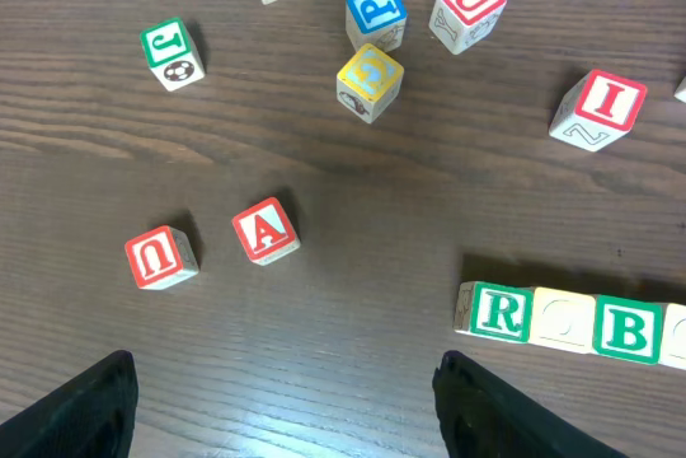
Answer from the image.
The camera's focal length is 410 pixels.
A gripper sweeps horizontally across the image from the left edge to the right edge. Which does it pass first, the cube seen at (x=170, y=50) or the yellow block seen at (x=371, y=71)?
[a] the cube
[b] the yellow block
a
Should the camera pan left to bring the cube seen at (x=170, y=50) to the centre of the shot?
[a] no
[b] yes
b
